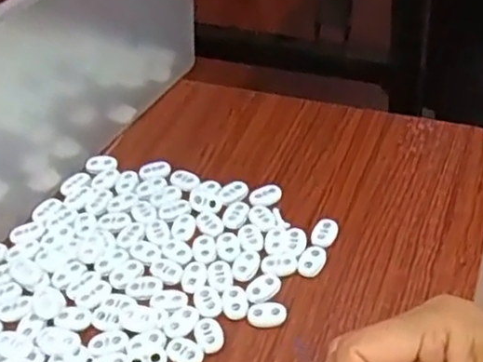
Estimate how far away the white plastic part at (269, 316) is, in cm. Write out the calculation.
Opposite edges: (246, 315), (287, 315)
True size ≈ 2.4 cm
Apparent size = 287 − 246 = 41 px
Focal length ≈ 620 px
Depth = focal length × true size ÷ apparent size = 620 × 2.4 ÷ 41 = 36.3 cm
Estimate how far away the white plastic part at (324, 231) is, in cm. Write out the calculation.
Opposite edges: (329, 218), (320, 247)
True size ≈ 1.9 cm
Apparent size = √((329 − 320)² + (247 − 218)²) = 30 px
Depth = focal length × true size ÷ apparent size = 620 × 1.9 ÷ 30 = 39.3 cm
